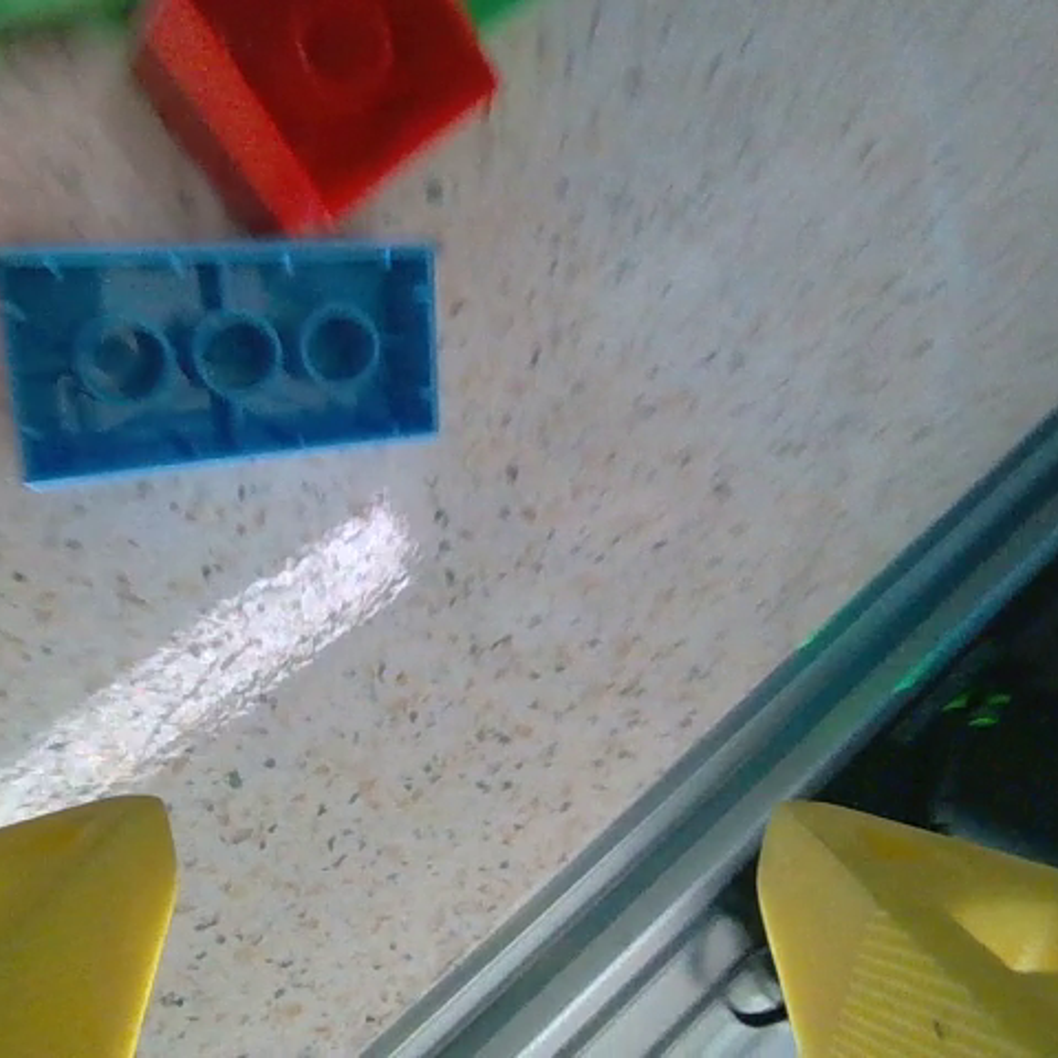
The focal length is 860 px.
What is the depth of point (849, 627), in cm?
24.8
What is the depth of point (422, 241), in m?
0.159
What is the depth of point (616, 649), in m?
0.206
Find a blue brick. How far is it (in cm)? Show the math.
Location: (157, 358)
Endpoints: (10, 368), (434, 347)
Size in the image = √((434 - 10)² + (368 - 347)²) = 425 px
Physical size ≈ 6.2 cm
Distance = focal length × physical size / size in the image = 860 × 6.2 / 425 = 12.5 cm
